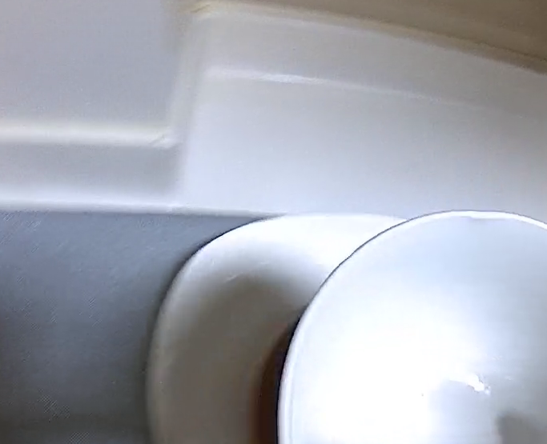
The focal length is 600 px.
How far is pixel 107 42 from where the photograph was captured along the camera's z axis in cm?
29.8

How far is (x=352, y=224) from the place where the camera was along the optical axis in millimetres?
332

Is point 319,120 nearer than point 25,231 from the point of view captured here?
No

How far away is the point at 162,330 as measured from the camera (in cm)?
27.7

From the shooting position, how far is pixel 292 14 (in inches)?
17.37

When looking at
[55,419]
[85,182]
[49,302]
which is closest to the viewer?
[55,419]

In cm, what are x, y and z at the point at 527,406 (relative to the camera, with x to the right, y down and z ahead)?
(7.8, 5.5, 16.5)

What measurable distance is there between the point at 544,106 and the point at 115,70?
1.195 ft

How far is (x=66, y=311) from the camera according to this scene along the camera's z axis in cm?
31.1

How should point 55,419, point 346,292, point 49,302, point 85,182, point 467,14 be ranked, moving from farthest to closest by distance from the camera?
point 467,14
point 85,182
point 49,302
point 55,419
point 346,292

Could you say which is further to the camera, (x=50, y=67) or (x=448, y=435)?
(x=50, y=67)

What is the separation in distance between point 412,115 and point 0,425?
1.218ft

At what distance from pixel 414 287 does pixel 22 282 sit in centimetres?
23.7

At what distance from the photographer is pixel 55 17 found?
28.1cm

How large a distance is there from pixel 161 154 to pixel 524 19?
11.82 inches

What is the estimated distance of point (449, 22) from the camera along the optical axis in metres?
0.443

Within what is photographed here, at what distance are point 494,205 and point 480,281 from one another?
28.1 centimetres

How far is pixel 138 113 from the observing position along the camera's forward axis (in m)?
0.339

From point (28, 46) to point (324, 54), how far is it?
24.0 centimetres

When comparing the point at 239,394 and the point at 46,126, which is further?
the point at 46,126

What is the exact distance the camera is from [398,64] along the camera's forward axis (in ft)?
1.525

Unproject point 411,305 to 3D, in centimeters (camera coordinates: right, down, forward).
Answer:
(3.8, 2.3, 16.3)

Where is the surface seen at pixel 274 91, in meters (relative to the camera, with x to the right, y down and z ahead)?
(-0.001, -0.103, 0.465)
